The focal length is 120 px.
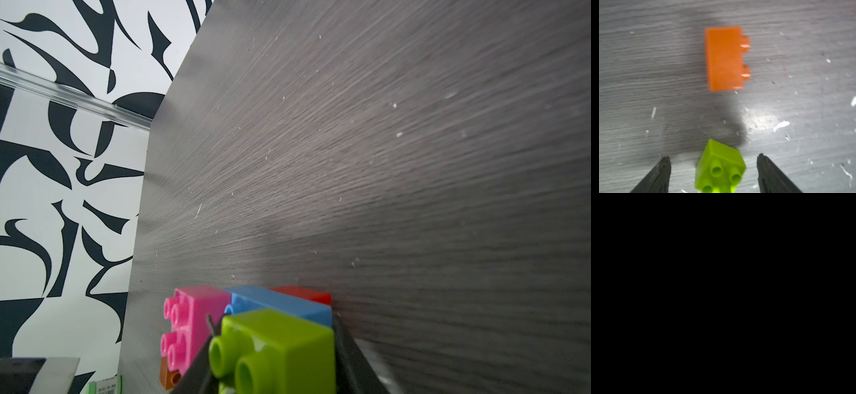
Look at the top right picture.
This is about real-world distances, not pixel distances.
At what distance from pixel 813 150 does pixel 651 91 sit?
156 millimetres

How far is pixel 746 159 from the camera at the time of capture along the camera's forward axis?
118 millimetres

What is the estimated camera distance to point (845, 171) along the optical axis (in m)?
0.15

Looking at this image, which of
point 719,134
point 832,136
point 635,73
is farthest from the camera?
point 832,136

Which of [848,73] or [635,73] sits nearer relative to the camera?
[635,73]

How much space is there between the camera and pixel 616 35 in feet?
0.25

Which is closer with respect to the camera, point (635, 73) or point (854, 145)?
point (635, 73)

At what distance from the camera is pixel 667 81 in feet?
0.29

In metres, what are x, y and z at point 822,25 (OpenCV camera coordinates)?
(0.074, -0.053, 0.107)

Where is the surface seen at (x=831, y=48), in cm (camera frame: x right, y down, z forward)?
(8.4, -3.7, 11.3)

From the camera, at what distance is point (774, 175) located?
0.08 m

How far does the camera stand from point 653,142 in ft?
0.32

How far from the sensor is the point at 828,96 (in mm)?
122

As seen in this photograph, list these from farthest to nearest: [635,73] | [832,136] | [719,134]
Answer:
[832,136]
[719,134]
[635,73]

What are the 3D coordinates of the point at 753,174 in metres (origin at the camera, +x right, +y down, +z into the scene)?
(0.024, 0.070, 0.124)

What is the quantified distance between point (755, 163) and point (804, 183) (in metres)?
0.06

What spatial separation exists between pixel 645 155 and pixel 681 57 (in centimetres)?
8.2

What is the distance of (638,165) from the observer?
0.10m

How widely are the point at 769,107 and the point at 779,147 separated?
0.127 ft

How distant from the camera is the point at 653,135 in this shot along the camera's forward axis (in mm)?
96

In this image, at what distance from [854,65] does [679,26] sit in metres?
0.15

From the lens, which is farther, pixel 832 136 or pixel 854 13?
pixel 832 136

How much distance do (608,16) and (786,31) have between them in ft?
0.42
